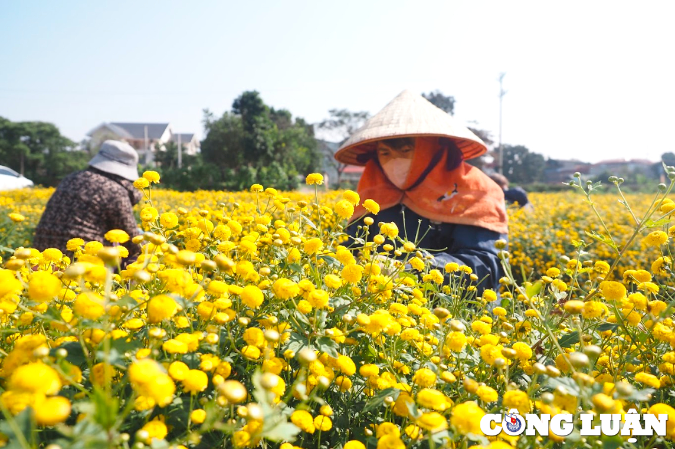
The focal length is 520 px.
Question: need width of the farmer wearing conical hat seen at (429, 183)
Use a full sentence.
Answer: The farmer wearing conical hat seen at (429, 183) has a width of 1.5ft.

Question: Distance between the farmer wearing conical hat seen at (429, 183) and the conical hat seen at (409, 125) please
Use a full sentence.
Answer: The vector from the farmer wearing conical hat seen at (429, 183) to the conical hat seen at (409, 125) has a length of 0.6ft.

Question: Camera-to-conical hat seen at (409, 125) range? Use a full sentence.
Answer: The depth of the conical hat seen at (409, 125) is 4.9ft.

Question: I'd like the distance from the camera to the dark blue jacket seen at (446, 241). Use a full sentence.
Answer: The picture puts the dark blue jacket seen at (446, 241) at a depth of 5.0ft.

Question: What is the true length of the conical hat seen at (409, 125), not its size in pixels? Use a full sentence.
Answer: In the real world, the longest dimension of the conical hat seen at (409, 125) is about 1.3ft.

Question: How far is the dark blue jacket seen at (446, 241) from the orange head scarf seen at (438, 188)? Use a full sentence.
Answer: Between the dark blue jacket seen at (446, 241) and the orange head scarf seen at (438, 188), the distance is 0.5ft.

